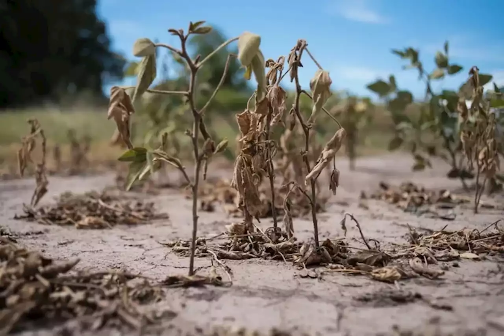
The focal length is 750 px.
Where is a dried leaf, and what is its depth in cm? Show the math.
Position in the image: (327, 154)
Edges: (306, 183), (344, 129)
Apparent size = √((344 − 306)² + (183 − 129)²) = 66 px
Real size ≈ 8.1 cm
Depth = focal length × real size ÷ apparent size = 750 × 8.1 ÷ 66 = 92.0 cm
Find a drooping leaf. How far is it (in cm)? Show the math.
Position in the image: (145, 75)
Edges: (135, 101), (154, 54)
Apparent size = √((154 − 135)² + (101 − 54)²) = 51 px
Real size ≈ 5.7 cm
Depth = focal length × real size ÷ apparent size = 750 × 5.7 ÷ 51 = 83.8 cm
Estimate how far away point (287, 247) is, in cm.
100.4
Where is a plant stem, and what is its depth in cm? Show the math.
Position in the image: (196, 151)
Edges: (186, 36), (192, 274)
Apparent size = √((192 − 186)² + (274 − 36)²) = 238 px
Real size ≈ 27.8 cm
Depth = focal length × real size ÷ apparent size = 750 × 27.8 ÷ 238 = 87.6 cm
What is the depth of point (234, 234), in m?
1.05
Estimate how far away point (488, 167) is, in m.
1.19
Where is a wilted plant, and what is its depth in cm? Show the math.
Position in the image: (198, 128)
Edges: (168, 29), (190, 273)
Apparent size = √((190 − 168)² + (273 − 29)²) = 245 px
Real size ≈ 29.0 cm
Depth = focal length × real size ÷ apparent size = 750 × 29.0 ÷ 245 = 88.8 cm
